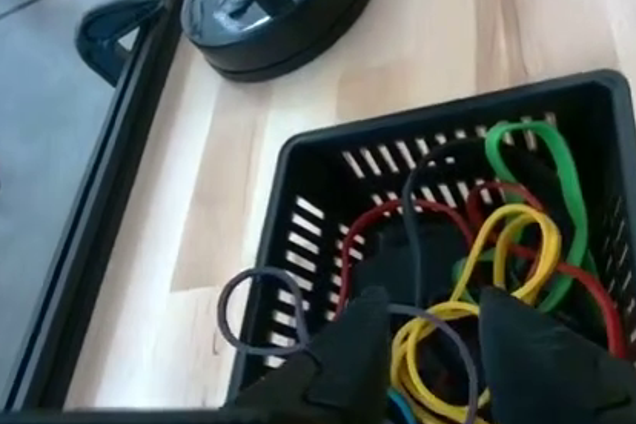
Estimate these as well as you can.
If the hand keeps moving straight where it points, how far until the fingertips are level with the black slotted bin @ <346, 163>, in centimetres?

7.7cm.

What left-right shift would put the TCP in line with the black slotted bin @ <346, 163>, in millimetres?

Left 26mm.

